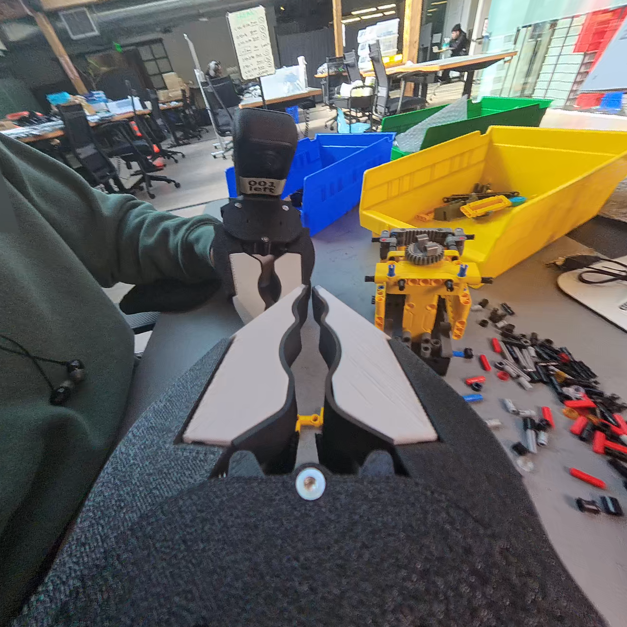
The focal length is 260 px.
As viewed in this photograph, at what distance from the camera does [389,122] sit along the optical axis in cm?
67.4

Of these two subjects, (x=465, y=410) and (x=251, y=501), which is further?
(x=465, y=410)

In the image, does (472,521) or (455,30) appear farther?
(455,30)

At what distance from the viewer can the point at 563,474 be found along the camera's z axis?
0.175m

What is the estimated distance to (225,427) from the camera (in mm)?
66

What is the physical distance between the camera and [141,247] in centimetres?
34.9

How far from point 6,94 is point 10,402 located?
728.9 centimetres

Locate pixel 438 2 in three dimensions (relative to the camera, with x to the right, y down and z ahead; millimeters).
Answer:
(2366, -5891, 4982)

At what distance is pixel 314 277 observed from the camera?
383 mm

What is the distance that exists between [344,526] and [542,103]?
84.0cm

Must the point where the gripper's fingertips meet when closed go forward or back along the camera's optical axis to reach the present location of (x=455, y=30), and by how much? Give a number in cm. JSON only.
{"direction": "forward", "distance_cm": 438.8}

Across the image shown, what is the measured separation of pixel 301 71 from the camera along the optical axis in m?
2.348

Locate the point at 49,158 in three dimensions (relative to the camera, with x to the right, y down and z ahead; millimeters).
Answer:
(-313, -183, 312)

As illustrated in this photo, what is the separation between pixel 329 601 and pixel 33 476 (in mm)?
233

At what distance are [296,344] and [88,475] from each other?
0.223 metres

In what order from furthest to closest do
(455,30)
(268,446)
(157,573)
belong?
(455,30), (268,446), (157,573)

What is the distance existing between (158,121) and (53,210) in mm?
5513

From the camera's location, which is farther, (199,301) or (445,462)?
(199,301)

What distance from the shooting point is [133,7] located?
478.6 centimetres

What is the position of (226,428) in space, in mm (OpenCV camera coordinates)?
(-22, 29, 66)

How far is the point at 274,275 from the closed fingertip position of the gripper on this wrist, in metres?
0.091

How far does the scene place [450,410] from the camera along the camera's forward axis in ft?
0.230

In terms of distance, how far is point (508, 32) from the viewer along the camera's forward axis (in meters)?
4.109

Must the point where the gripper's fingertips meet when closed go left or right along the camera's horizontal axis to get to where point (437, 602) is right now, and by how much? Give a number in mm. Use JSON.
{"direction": "right", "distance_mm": 18}

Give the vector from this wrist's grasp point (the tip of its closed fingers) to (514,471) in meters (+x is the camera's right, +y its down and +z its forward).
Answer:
(0.044, 0.049, -0.095)

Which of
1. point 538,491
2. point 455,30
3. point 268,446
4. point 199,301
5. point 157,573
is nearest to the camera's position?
point 157,573

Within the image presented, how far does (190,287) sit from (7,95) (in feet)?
23.434
